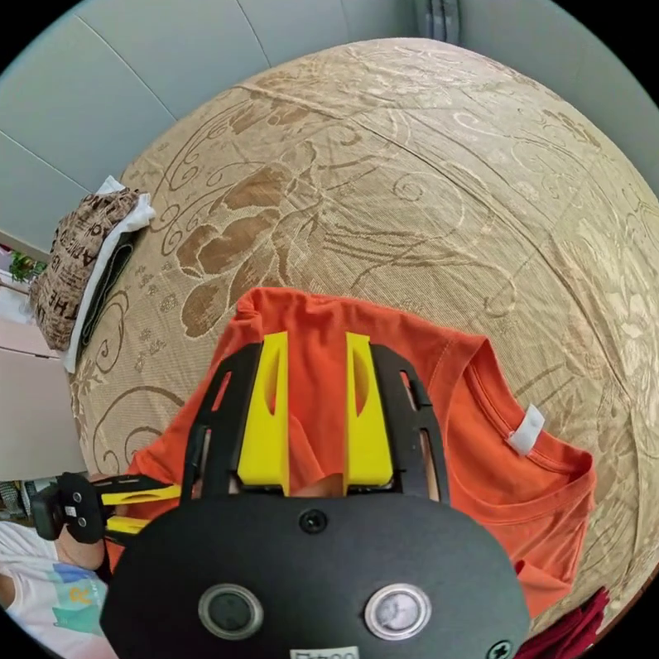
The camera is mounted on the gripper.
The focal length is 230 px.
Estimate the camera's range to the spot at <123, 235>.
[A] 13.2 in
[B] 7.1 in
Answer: A
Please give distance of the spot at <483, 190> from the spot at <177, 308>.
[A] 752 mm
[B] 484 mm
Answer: B
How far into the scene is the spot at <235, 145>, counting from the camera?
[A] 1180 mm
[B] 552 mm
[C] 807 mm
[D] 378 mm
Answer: D
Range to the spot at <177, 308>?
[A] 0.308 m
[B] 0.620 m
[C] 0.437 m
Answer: A
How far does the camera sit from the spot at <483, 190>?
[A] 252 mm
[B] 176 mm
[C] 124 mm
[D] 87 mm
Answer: A
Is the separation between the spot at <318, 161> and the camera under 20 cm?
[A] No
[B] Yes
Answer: A
